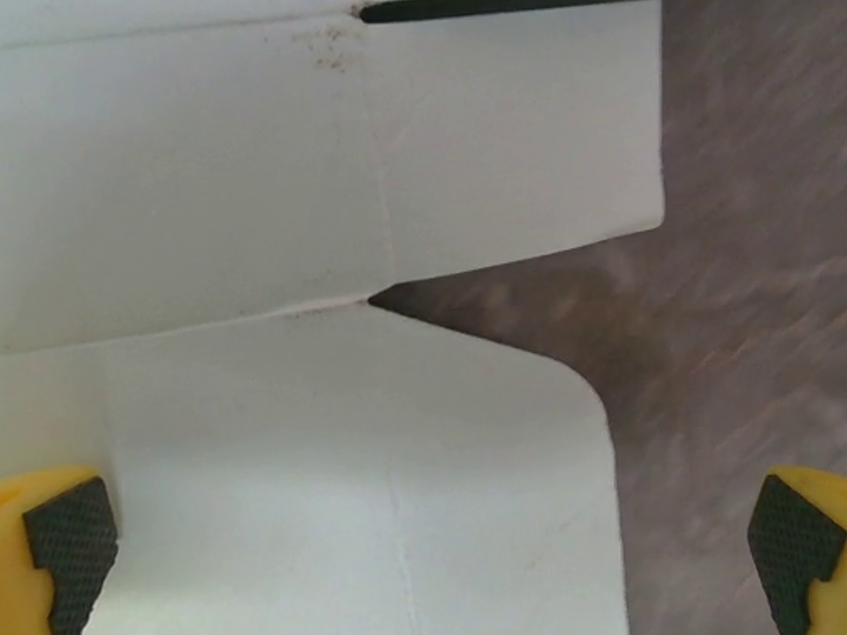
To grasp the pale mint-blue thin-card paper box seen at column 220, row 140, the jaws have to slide left.
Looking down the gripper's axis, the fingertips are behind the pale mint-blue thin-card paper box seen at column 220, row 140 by 2 cm.
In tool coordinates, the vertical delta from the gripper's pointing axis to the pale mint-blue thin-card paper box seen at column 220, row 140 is 5 cm up.
